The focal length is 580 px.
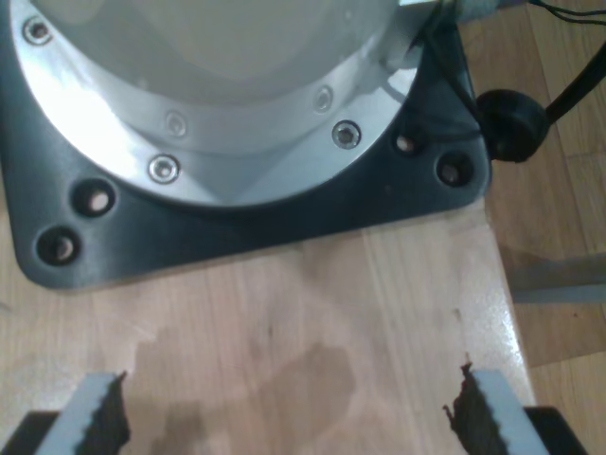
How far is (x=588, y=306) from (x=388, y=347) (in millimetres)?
912

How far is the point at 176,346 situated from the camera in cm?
17.6

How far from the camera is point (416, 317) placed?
0.605 ft

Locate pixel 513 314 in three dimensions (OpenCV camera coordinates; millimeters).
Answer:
(68, 27, 188)

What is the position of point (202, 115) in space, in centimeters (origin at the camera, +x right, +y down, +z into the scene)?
(-1.8, -2.1, 10.3)

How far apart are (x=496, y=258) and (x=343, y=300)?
5.2cm

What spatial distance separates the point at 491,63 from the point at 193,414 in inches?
40.13

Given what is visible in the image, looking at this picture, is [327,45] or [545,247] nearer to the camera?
[327,45]

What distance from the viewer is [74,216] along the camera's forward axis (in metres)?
0.174

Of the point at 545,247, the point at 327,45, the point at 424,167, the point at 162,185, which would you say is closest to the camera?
the point at 327,45

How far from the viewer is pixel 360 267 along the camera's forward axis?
0.605 feet

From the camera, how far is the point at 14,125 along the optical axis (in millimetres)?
174

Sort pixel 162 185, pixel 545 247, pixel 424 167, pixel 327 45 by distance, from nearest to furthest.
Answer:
pixel 327 45 < pixel 162 185 < pixel 424 167 < pixel 545 247

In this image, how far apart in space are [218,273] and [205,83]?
0.098 m

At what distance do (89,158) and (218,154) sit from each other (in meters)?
0.052

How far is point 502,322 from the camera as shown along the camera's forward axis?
0.613 ft

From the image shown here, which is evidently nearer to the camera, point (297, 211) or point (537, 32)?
point (297, 211)

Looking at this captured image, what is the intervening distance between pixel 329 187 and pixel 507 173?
92.2 cm

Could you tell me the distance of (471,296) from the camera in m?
0.187

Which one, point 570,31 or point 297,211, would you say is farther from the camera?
point 570,31

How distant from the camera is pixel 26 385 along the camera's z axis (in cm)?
17.1

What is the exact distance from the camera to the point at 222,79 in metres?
0.087

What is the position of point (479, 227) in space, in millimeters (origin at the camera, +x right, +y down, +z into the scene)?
(57, -2, 190)
